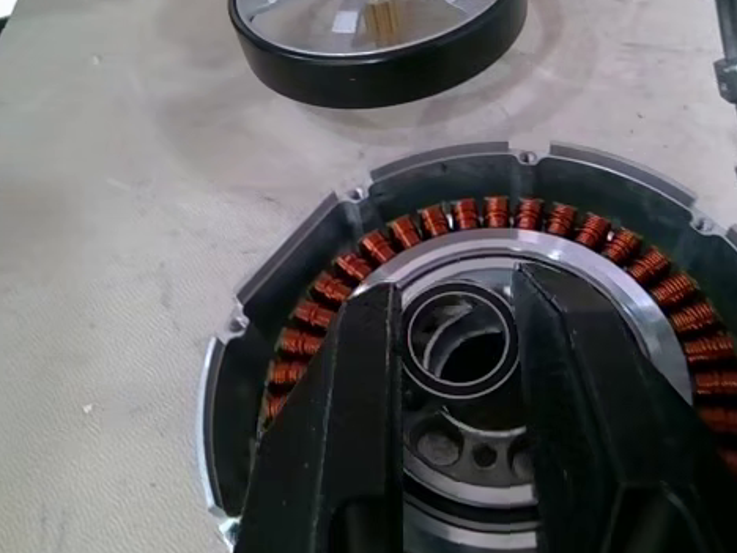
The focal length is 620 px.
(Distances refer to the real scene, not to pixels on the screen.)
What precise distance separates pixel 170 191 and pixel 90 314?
41 mm

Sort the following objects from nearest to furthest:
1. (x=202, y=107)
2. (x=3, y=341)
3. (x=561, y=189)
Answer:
(x=561, y=189) < (x=3, y=341) < (x=202, y=107)

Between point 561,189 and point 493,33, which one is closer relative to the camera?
point 561,189

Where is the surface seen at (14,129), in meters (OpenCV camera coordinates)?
(-0.114, -0.047, 0.205)

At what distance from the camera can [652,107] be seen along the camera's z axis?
15.5cm

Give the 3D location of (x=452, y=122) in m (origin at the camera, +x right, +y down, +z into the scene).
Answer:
(0.024, -0.043, 0.170)

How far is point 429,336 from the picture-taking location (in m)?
0.104

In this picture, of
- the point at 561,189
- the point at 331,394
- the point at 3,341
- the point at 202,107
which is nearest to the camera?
the point at 331,394

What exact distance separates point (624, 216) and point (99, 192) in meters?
0.143

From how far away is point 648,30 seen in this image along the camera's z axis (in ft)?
0.563

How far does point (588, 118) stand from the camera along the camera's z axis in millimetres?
159

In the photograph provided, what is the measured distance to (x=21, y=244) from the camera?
17.5 cm

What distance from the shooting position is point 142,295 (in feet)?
0.518

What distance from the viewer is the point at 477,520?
0.087 meters

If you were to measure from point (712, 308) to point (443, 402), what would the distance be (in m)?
0.049

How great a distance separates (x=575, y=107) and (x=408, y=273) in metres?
0.079

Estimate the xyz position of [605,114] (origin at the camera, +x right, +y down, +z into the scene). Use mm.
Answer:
(62, -43, 158)

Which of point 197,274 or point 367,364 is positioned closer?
point 367,364

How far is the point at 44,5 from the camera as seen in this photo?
0.819 feet

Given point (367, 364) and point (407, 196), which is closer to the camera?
point (367, 364)

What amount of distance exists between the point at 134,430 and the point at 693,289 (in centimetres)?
11.5

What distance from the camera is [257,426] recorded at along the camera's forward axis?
106 millimetres

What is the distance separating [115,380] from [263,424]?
0.058 metres
